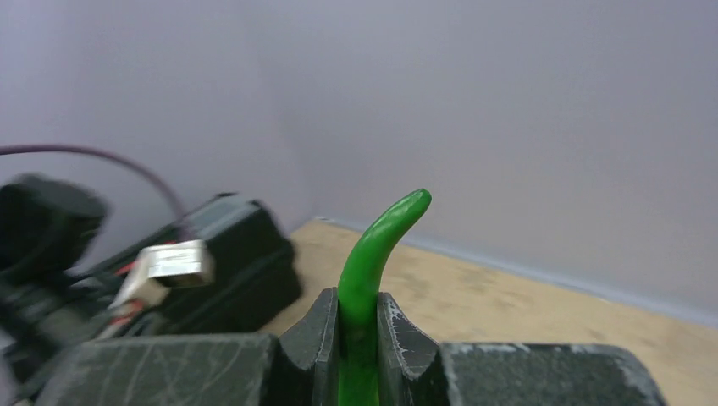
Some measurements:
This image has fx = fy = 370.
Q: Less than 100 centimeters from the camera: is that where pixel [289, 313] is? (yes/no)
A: yes
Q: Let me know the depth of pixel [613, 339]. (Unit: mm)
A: Estimated at 480 millimeters.
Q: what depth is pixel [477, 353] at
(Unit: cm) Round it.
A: Maybe 3 centimeters.
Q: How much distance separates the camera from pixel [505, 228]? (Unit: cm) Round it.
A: Maybe 62 centimeters.
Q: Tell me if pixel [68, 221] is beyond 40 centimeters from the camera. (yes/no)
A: no
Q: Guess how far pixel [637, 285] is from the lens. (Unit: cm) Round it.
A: Approximately 52 centimeters.
